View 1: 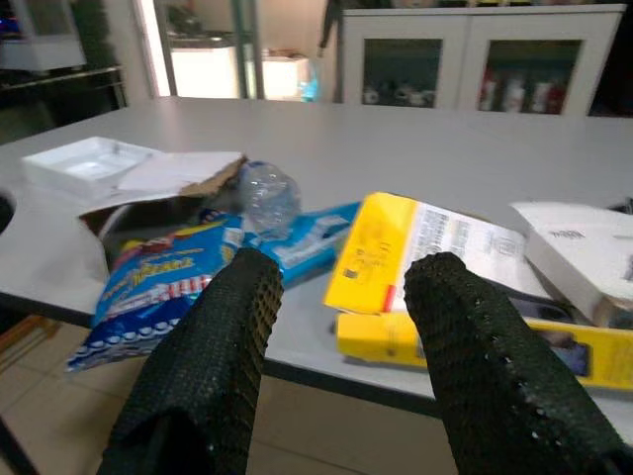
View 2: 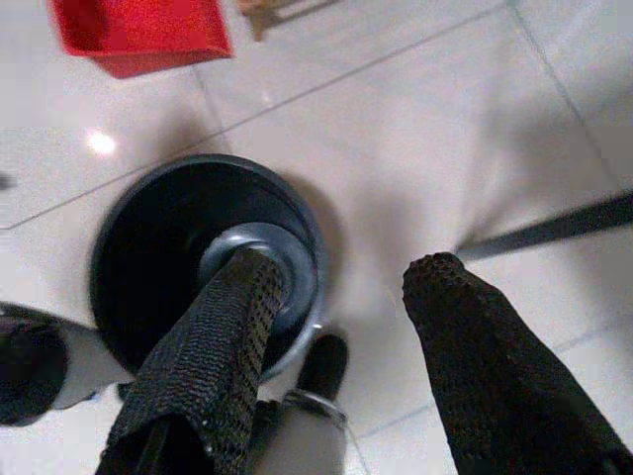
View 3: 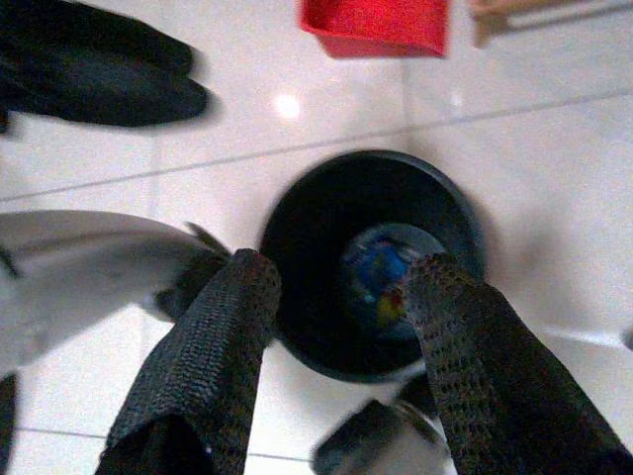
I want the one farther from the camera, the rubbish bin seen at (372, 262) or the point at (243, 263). the rubbish bin seen at (372, 262)
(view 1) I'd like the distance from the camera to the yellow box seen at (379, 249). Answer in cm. around 26.1 cm
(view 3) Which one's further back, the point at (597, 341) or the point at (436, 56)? the point at (436, 56)
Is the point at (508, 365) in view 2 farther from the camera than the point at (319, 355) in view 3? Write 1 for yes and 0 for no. 0
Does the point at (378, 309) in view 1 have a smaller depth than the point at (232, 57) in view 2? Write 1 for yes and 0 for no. 1
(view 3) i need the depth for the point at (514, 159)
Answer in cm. around 62.8 cm
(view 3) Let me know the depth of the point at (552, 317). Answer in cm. around 58.2 cm
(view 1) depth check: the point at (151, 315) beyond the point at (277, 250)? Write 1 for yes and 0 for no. 0
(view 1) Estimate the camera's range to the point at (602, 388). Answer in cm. around 20.9 cm
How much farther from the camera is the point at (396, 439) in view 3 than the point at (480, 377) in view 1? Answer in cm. 21.6 cm
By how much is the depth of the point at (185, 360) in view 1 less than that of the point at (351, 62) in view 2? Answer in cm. 62.6 cm
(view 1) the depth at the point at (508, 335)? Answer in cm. around 6.6 cm
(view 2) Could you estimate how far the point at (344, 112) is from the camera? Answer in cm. around 68.0 cm
